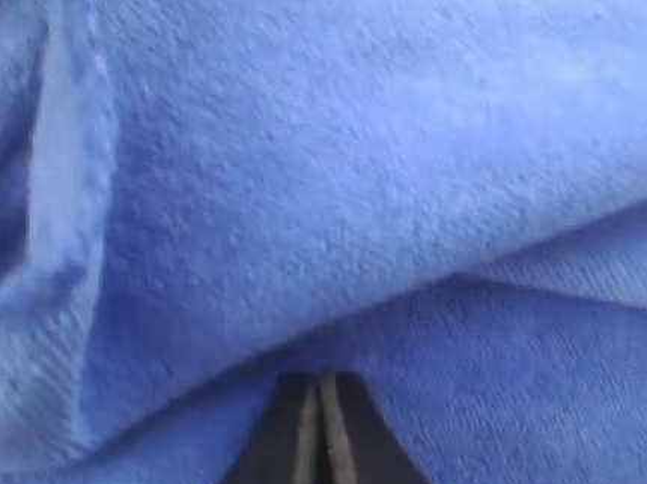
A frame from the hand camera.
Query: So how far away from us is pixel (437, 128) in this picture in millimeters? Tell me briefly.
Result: 115 millimetres or so.
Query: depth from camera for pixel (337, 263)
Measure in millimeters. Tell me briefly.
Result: Looks like 111 millimetres.
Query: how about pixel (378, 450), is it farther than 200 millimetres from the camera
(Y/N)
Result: N
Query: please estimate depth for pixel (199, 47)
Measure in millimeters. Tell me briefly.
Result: Roughly 112 millimetres.
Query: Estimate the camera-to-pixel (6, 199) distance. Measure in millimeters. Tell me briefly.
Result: It's roughly 109 millimetres from the lens.
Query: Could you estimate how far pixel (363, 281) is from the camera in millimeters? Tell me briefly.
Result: Approximately 112 millimetres.
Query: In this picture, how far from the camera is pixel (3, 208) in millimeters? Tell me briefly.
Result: That's 109 millimetres.
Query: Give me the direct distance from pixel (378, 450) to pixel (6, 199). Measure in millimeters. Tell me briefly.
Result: Looks like 65 millimetres.
